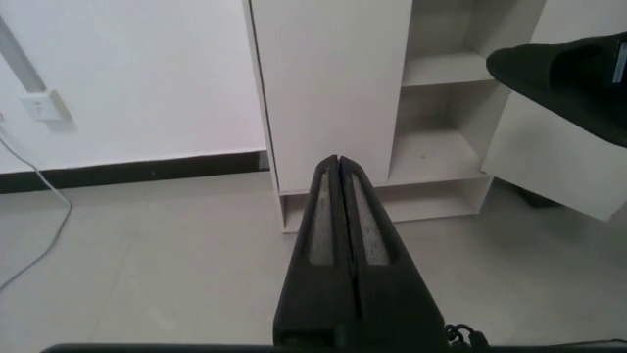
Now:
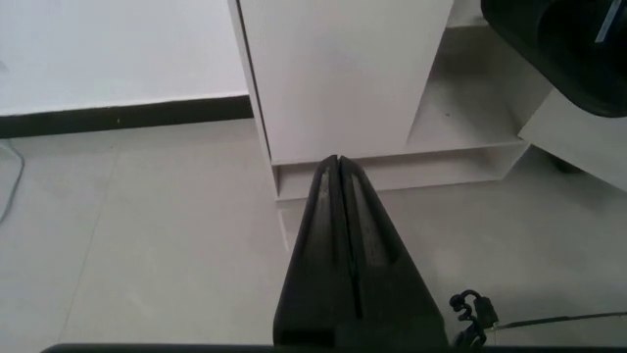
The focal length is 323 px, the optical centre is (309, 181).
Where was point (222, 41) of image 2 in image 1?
[243, 108]
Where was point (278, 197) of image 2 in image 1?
[285, 229]
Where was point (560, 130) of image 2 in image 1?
[511, 161]
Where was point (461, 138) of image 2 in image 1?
[436, 174]
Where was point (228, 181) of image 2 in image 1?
[242, 219]
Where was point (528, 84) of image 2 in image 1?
[481, 129]
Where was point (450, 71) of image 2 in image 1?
[423, 125]
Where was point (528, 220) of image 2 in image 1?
[506, 246]
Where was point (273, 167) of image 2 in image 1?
[281, 197]
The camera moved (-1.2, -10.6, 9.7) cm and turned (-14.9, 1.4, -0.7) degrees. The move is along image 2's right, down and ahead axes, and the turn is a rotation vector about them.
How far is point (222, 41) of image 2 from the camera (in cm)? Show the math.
Same point in image 1: (243, 108)
Lens distortion: small
Corrected for the turn = (243, 108) rotated by (14.9, -1.4, 0.7) degrees = (229, 10)
Parallax in y = 10 - 41 = -31 px
Pixels from centre = 10 - 181 = -171 px
Depth = (focal length * move down - pixels from centre * move ahead) / parallax = (323 * (-10.6) - (-171) * 9.7) / (-31) = (-3423.8 - (-1658.7)) / (-31) = -1765.1 / (-31) = 56.9 cm
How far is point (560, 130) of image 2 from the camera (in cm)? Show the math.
Same point in image 1: (511, 161)
Lens distortion: small
Corrected for the turn = (511, 161) rotated by (14.9, -1.4, 0.7) degrees = (511, 77)
Parallax in y = 77 - 130 = -53 px
Pixels from centre = 77 - 181 = -104 px
Depth = (focal length * move down - pixels from centre * move ahead) / parallax = (323 * (-10.6) - (-104) * 9.7) / (-53) = (-3423.8 - (-1008.8)) / (-53) = -2415 / (-53) = 45.6 cm
